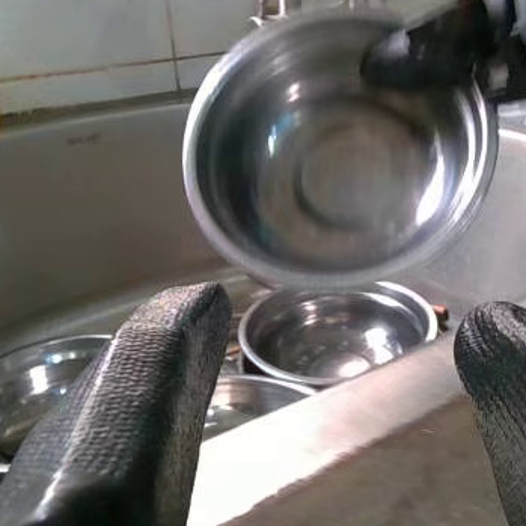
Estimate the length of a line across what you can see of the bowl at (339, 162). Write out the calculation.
Actual size: about 12.8 cm
Edges: (220, 61), (442, 249)
Apparent size = sqrt((442 - 220)^2 + (249 - 61)^2) = 291 px
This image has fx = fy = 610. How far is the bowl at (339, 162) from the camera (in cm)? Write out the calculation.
Distance = focal length * actual size / apparent size = 610 * 12.8 / 291 = 26.8 cm
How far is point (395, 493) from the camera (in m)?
0.13
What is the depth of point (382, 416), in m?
0.15
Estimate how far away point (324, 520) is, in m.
0.13
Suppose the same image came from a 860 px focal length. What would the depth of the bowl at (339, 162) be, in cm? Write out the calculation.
Distance = focal length * actual size / apparent size = 860 * 12.8 / 291 = 37.8 cm
